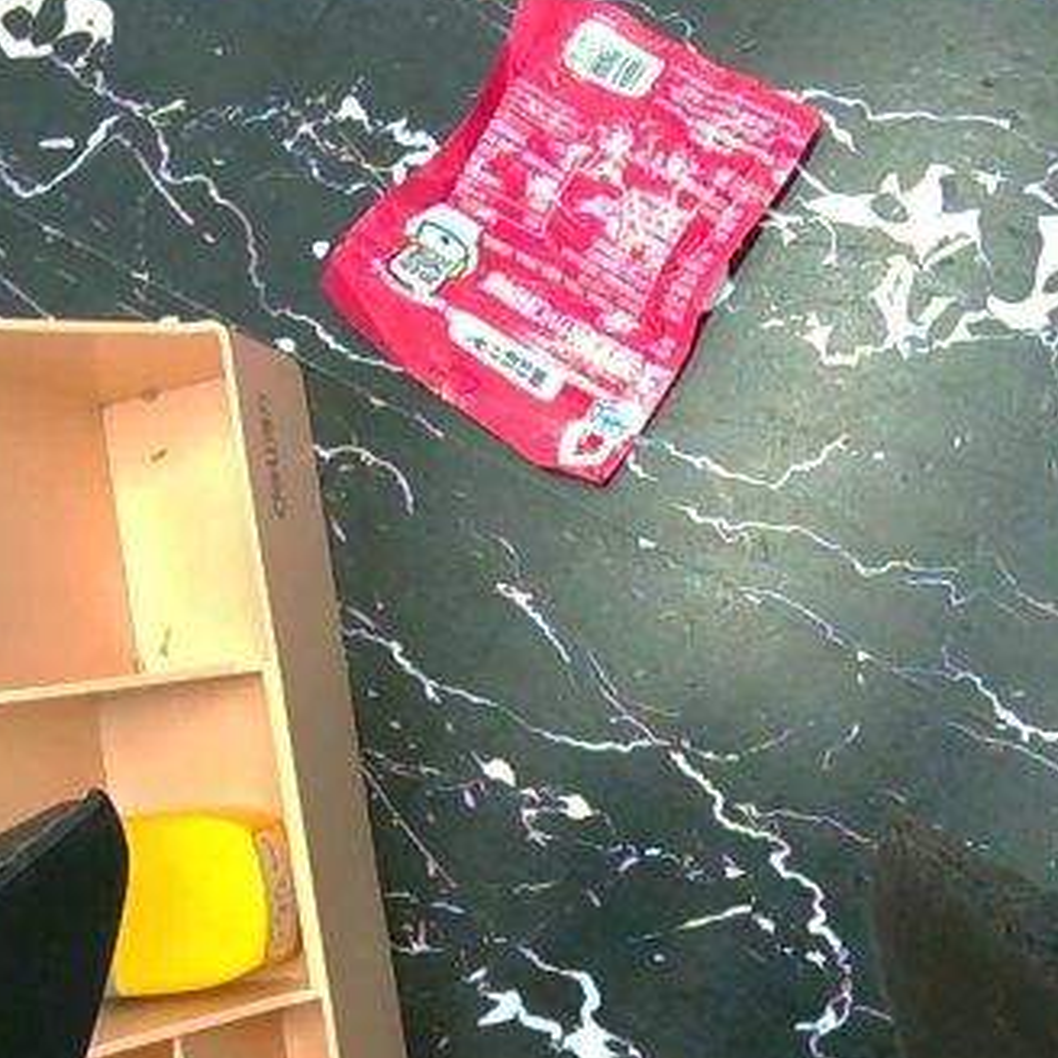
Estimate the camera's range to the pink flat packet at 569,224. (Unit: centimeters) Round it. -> 31 cm
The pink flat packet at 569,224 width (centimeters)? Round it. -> 8 cm
